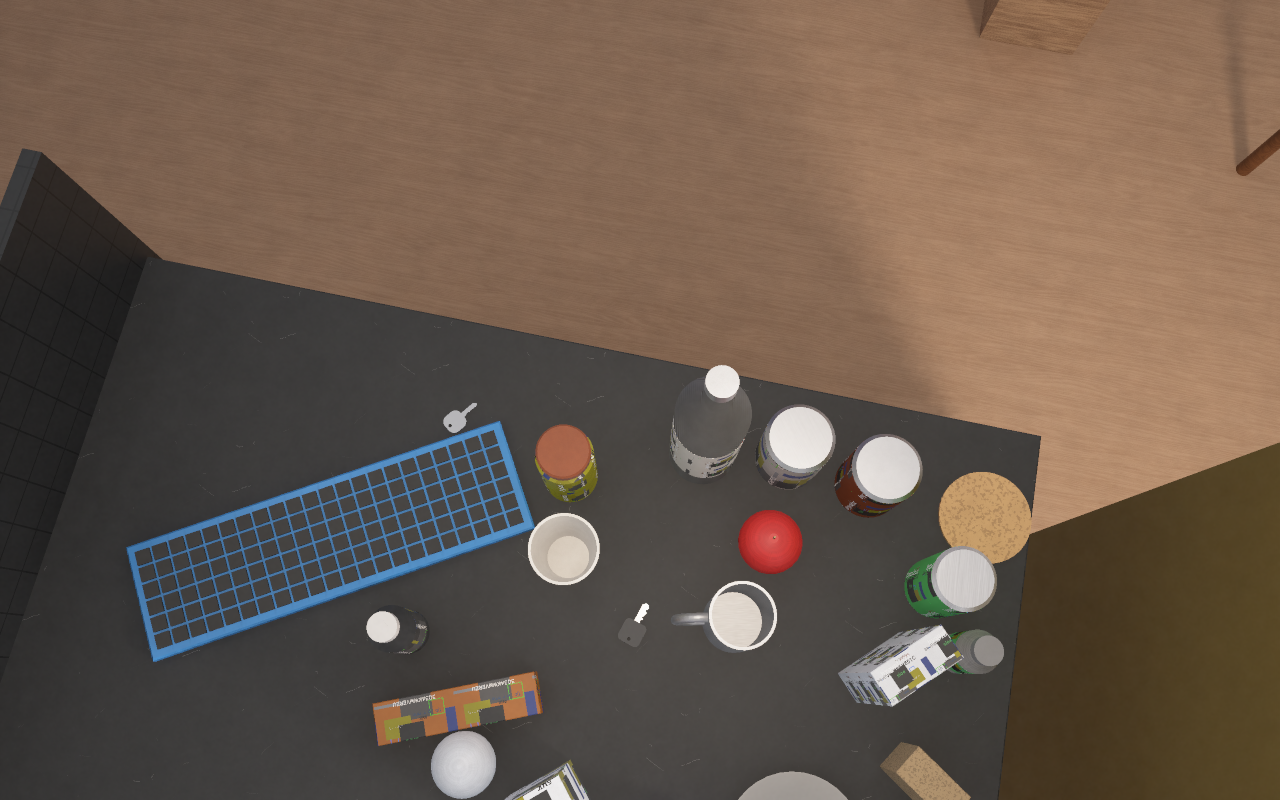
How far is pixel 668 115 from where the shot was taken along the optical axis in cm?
218.6

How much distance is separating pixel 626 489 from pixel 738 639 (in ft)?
0.680

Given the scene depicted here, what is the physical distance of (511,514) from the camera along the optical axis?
47.33 inches

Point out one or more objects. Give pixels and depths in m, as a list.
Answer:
- coaster (985, 515): 1.217 m

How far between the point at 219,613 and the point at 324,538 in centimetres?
13.5

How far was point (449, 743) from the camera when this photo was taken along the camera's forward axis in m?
1.104

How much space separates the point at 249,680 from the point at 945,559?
75.1 centimetres

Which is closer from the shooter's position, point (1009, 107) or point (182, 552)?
point (182, 552)

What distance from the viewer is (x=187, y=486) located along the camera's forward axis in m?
1.226

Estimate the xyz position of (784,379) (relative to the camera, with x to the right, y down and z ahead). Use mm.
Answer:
(274, -39, 2048)

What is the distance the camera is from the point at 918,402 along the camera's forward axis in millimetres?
2038

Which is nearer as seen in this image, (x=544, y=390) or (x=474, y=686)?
(x=474, y=686)

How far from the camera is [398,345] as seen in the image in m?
1.269

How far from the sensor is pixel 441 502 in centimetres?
120.5

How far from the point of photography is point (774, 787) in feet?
3.722

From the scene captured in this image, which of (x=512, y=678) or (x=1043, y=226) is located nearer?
(x=512, y=678)

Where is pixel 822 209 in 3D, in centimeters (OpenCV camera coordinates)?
(36.1, -37.7, 213.6)

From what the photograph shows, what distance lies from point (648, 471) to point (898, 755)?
0.403 m
